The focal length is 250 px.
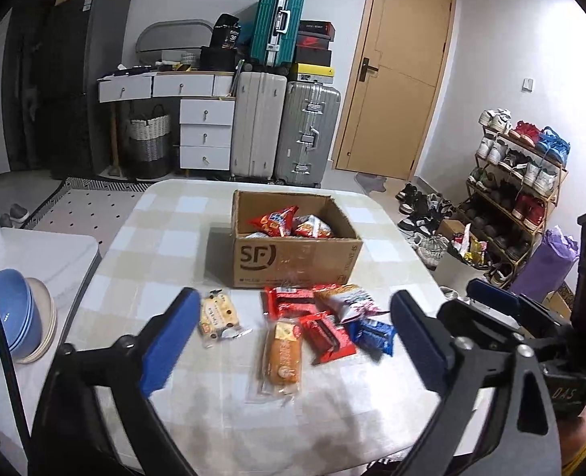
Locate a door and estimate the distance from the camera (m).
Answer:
(394,81), 2.078 m

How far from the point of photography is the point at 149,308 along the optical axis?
0.39 meters

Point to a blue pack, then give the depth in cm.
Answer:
(373, 332), 39.8 cm

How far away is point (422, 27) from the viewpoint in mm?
1624

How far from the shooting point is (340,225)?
1.695ft

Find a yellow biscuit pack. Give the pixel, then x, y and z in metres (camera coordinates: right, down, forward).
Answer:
(218,318), at (-0.125, 0.138, 0.391)

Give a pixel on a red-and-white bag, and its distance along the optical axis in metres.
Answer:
[347, 300], 0.434 metres

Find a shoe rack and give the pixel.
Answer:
[515,182]

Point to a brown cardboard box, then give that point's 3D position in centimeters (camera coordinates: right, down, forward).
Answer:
(294, 260), at (0.2, 4.3, 46.3)

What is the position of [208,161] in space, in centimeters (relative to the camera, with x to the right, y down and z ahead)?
(-68.5, -60.4, 183.9)

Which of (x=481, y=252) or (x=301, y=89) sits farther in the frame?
(x=301, y=89)

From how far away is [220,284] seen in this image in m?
0.48

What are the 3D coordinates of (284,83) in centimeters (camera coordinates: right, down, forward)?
(-6.1, -109.2, 150.8)

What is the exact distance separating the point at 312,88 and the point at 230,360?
1.77 m

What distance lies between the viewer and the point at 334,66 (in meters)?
1.94

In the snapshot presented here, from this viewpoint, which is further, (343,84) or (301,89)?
(343,84)

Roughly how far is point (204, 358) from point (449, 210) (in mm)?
2415

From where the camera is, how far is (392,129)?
2.48 m

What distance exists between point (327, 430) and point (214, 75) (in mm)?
1932

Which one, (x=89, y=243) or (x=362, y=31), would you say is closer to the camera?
(x=89, y=243)

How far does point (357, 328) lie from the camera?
413mm

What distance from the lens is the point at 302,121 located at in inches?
67.03

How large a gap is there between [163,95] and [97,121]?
2.275 ft
